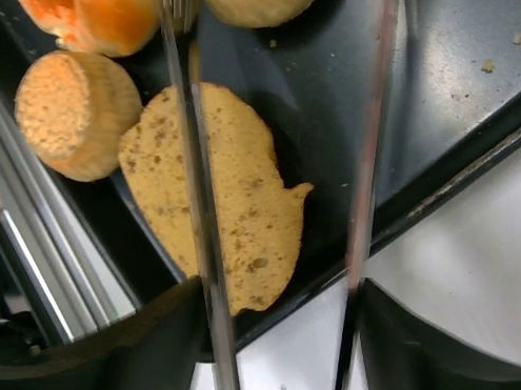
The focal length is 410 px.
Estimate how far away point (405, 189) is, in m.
0.172
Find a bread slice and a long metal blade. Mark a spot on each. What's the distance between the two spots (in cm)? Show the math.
Bread slice: at (78, 99), depth ≈ 19.5 cm
Long metal blade: at (365, 169), depth ≈ 17.8 cm
Offset across the image ≈ 13.8 cm
Depth offset = 19.5 − 17.8 = 1.7 cm
Distance = √(offset across the image² + depth offset²) = √(13.8² + 1.7²) = 13.9 cm
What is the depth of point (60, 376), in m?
0.061
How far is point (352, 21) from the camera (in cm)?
17.4
